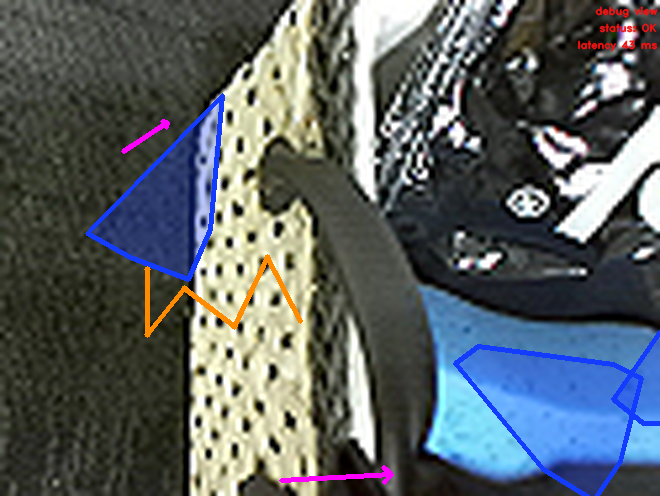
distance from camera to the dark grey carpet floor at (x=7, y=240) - 25.2 centimetres
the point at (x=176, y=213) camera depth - 29.9 centimetres
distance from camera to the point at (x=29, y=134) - 25.8 centimetres
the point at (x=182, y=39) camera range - 30.2 centimetres
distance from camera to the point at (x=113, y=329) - 27.9 centimetres
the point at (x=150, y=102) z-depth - 29.2 centimetres
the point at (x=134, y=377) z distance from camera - 28.4 centimetres
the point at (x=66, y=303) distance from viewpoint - 26.6 centimetres
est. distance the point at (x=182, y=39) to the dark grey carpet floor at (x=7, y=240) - 16.5 centimetres
